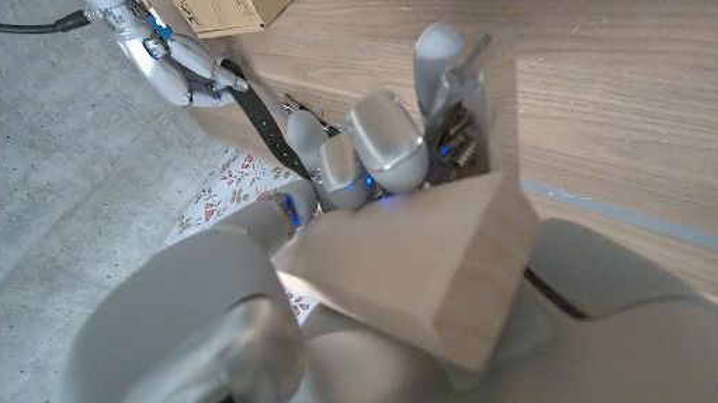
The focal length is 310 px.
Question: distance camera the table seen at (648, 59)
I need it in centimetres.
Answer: 20.3 cm

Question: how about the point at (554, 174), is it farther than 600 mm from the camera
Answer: No

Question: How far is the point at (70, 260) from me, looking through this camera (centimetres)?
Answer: 84.2 cm

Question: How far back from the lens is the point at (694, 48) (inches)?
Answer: 7.3 in

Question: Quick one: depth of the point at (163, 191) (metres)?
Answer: 0.986 m

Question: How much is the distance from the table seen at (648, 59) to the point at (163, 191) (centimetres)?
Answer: 112.4 cm

